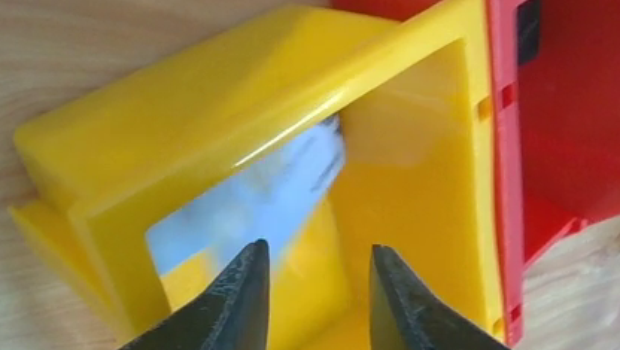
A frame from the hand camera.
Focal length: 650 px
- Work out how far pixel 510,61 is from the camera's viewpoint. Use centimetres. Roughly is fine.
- 19 cm
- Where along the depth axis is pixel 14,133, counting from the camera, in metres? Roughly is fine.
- 0.18 m
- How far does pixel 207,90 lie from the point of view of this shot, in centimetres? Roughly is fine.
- 17 cm
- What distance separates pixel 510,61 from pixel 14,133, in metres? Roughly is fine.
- 0.14 m
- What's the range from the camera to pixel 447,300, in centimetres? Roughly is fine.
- 24 cm
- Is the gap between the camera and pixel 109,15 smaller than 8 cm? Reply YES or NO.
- NO
